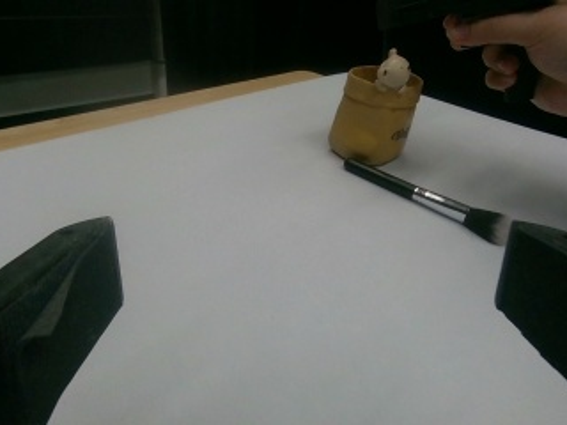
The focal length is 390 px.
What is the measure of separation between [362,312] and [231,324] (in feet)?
0.25

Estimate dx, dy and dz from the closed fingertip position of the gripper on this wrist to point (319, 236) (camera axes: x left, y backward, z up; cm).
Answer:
(-2.1, -16.9, -1.0)

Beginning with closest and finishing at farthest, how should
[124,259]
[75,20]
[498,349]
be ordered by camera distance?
[498,349]
[124,259]
[75,20]

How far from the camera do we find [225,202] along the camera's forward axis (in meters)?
0.30

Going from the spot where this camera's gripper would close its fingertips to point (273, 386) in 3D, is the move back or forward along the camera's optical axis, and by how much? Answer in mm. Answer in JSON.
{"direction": "forward", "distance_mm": 68}

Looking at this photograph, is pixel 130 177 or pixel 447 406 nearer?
pixel 447 406

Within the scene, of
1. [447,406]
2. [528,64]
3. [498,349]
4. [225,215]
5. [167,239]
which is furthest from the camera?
[528,64]

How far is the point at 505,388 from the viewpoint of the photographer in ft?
0.65

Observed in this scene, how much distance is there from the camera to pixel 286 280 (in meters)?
0.24

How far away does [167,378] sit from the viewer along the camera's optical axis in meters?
0.18

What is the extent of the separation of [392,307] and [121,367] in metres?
0.15

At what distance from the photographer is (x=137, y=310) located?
20.8 cm

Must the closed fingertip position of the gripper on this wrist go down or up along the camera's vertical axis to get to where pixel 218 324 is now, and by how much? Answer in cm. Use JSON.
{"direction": "down", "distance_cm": 5.4}

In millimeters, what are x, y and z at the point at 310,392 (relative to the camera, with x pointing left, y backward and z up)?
(-13, -183, -85)

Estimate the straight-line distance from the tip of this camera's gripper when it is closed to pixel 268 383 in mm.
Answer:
103

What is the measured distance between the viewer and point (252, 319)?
214 mm

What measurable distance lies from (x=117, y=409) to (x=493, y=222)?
278 millimetres

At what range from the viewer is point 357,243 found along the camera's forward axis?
0.28 metres

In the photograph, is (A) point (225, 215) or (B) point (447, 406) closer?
(B) point (447, 406)

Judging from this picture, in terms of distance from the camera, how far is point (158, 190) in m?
0.31

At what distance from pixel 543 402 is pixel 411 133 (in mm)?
335

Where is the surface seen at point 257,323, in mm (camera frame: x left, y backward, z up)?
(14, -212, -61)

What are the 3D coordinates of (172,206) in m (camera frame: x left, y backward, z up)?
(0.085, -0.293, 0.005)

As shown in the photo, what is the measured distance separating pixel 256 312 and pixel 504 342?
14.3 cm

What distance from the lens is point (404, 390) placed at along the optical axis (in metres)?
0.19

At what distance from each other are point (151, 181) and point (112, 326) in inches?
5.87

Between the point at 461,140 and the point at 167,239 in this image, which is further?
the point at 461,140
